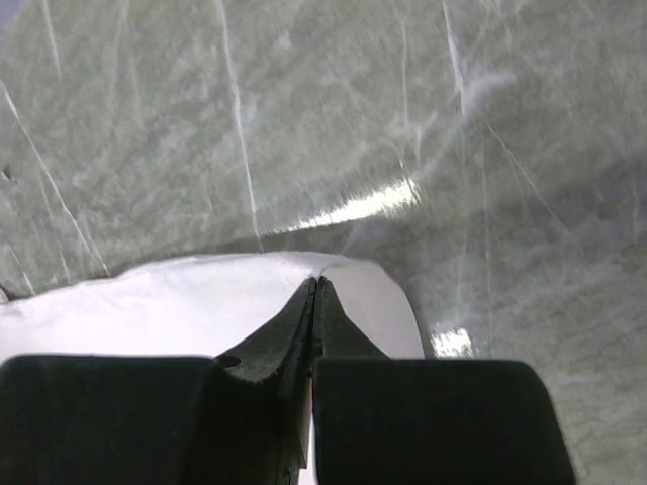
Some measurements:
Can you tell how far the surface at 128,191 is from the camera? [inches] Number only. 10.6
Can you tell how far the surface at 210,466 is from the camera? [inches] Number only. 1.4
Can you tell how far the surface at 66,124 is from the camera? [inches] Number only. 11.2
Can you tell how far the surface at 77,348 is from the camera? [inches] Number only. 13.5
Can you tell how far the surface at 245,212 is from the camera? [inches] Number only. 9.1
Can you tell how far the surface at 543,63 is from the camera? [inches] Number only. 6.1
